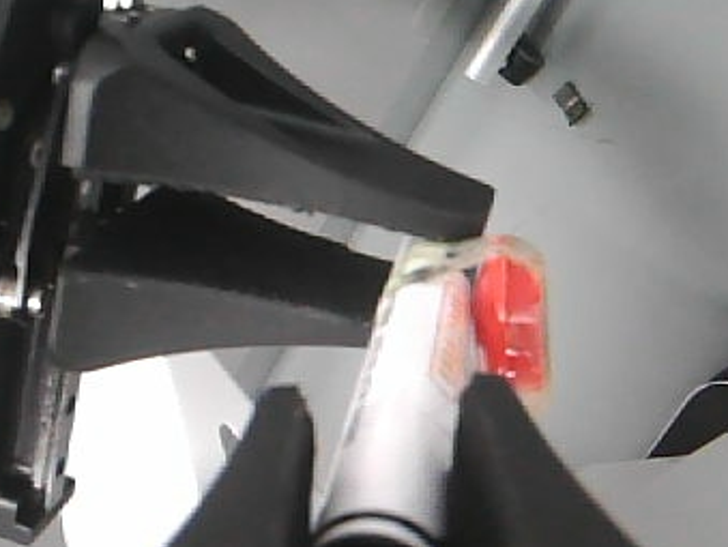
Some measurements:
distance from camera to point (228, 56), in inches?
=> 7.9 in
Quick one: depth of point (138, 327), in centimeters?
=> 20.5 cm
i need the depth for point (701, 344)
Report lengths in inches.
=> 42.8 in
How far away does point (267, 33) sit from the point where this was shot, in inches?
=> 43.6 in
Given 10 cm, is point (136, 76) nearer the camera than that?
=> no
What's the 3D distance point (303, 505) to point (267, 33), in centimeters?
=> 105.6 cm
